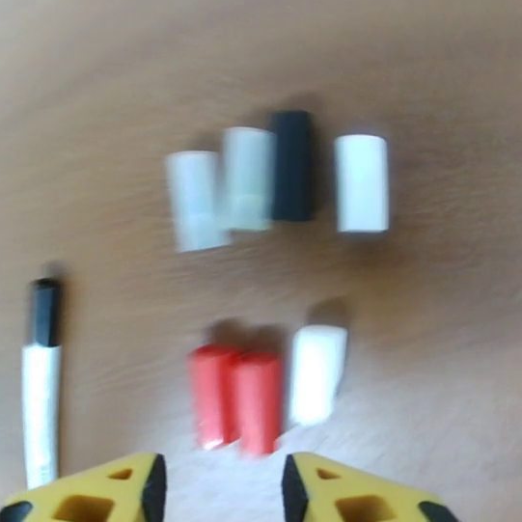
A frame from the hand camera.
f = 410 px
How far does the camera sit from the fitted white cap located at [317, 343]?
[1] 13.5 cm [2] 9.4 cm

1

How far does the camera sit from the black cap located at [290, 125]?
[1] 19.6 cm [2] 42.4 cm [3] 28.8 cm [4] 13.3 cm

4

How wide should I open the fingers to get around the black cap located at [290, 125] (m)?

0.013 m

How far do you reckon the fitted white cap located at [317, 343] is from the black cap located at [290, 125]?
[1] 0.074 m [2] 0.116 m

1

